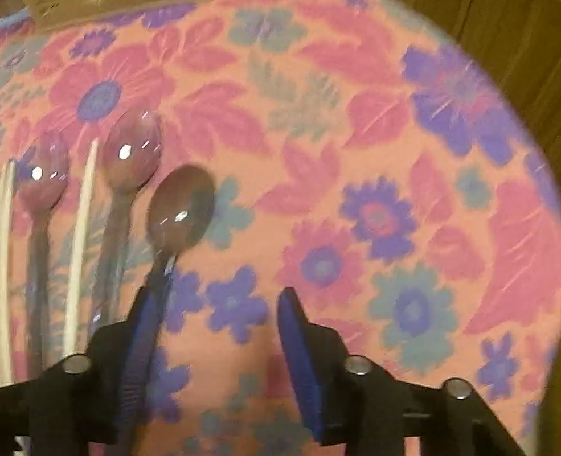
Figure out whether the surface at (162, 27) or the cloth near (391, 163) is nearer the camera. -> the cloth near (391, 163)
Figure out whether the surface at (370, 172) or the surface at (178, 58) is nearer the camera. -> the surface at (370, 172)
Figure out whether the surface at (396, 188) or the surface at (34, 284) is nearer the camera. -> the surface at (34, 284)
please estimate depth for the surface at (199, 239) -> 16.0 centimetres
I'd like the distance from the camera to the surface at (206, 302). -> 14.8 centimetres
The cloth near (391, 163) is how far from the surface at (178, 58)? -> 15.7 centimetres
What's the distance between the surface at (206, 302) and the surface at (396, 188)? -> 11.2 centimetres
